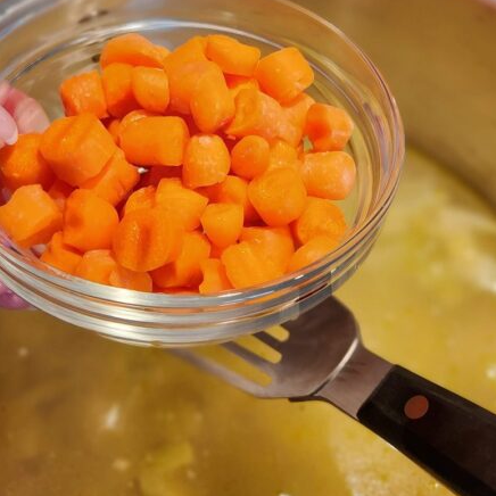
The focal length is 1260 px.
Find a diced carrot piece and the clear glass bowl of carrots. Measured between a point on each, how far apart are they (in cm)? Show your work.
Diced carrot piece: at (77, 148), depth: about 32.3 cm
Clear glass bowl of carrots: at (183, 166), depth: about 33.2 cm
Gap in the image plane: about 2.7 cm
Depth gap = 33.2 - 32.3 = 0.9 cm
Distance = sqrt(gap in the image plane^2 + depth gap^2) = sqrt(2.7^2 + 0.9^2) = 2.8 cm
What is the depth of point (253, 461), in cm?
35.2
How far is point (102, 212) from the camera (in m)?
0.323
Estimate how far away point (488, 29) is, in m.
0.400
